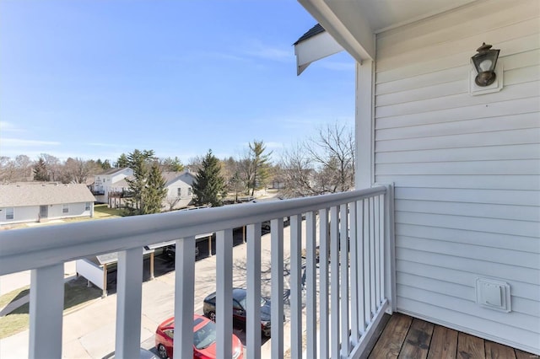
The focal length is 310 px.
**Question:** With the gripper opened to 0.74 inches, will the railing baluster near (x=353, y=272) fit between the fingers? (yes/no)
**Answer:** No

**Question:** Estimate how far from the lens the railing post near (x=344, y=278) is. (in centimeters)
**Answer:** 178.8 centimeters

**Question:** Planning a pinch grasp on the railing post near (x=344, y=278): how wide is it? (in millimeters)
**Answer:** 39 millimeters

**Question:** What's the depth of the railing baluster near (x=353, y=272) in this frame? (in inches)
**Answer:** 74.4 inches

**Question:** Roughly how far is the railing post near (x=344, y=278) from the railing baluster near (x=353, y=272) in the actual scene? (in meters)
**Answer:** 0.129 meters

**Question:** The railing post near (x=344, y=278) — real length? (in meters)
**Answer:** 0.870 meters

